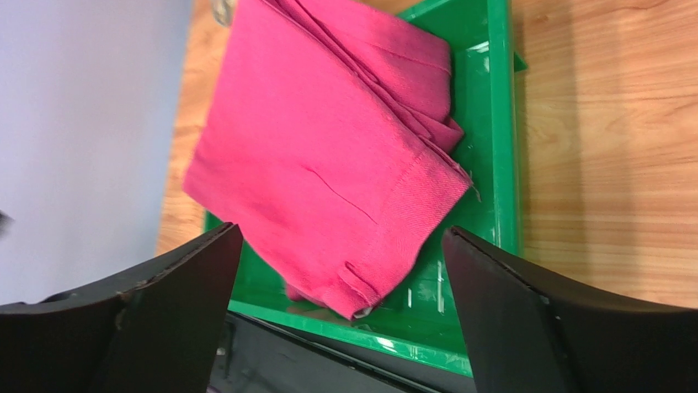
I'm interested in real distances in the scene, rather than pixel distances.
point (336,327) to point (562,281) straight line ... 20 cm
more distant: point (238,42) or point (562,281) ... point (238,42)
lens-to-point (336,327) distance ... 27 cm
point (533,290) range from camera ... 8 cm
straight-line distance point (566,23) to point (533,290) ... 24 cm
